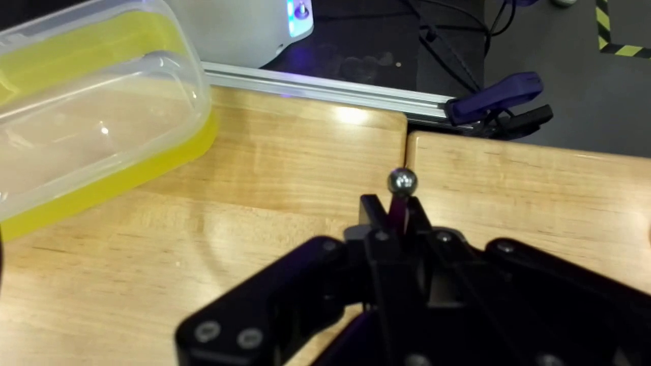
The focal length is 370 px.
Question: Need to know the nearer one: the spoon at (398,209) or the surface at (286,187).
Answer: the spoon at (398,209)

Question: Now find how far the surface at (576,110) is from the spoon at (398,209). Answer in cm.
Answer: around 163.5 centimetres

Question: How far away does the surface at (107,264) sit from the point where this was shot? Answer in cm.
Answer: around 26.4 centimetres

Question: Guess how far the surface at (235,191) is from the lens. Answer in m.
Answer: around 0.281 metres

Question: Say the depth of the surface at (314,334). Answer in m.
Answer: around 0.113 metres

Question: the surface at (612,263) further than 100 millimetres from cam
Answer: yes

